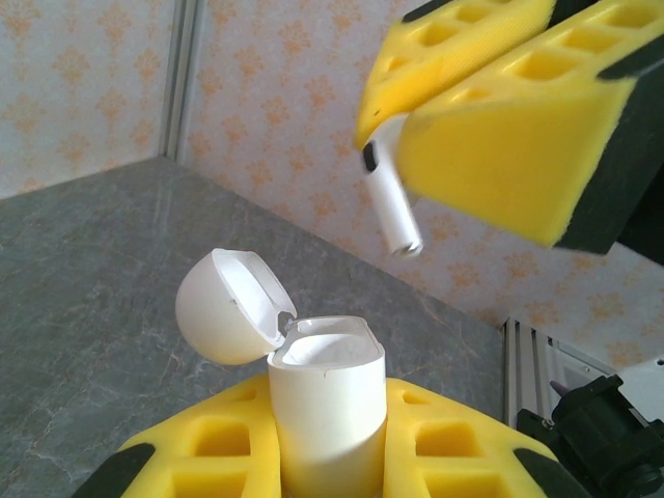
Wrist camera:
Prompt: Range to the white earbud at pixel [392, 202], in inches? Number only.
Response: 3.2

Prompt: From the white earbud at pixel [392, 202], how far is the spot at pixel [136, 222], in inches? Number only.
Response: 23.3

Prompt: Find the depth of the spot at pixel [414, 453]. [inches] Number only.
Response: 2.4

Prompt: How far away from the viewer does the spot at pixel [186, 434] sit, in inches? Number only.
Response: 2.6

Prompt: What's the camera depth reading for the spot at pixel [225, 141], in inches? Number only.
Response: 31.1

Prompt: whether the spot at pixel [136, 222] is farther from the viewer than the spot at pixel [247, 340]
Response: Yes

